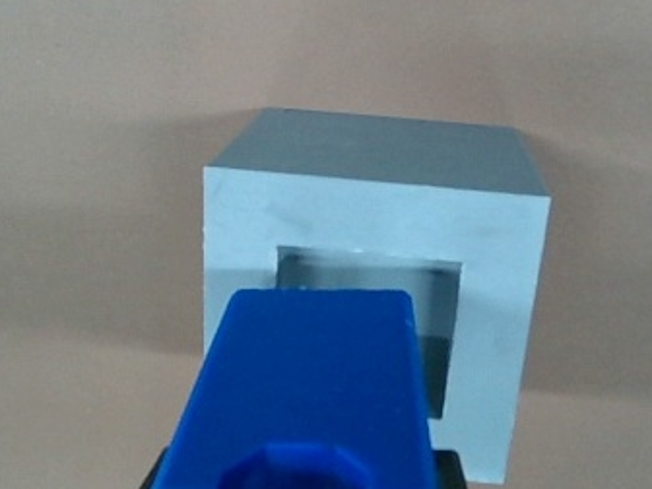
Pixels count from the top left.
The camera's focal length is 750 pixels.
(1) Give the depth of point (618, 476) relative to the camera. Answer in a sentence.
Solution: Looking through the camera, point (618, 476) is about 12.2in away.
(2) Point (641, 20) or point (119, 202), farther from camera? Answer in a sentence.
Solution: Between point (641, 20) and point (119, 202), the object deeper in the scene is point (119, 202).
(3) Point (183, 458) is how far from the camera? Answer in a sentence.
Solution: Relative to the camera, point (183, 458) sits at a depth of 5.0in.
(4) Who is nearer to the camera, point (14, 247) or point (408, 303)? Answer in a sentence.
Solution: From the camera's viewpoint, the closer of point (14, 247) and point (408, 303) is point (408, 303).
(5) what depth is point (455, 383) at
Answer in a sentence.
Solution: Point (455, 383) is at a depth of 8.3in.
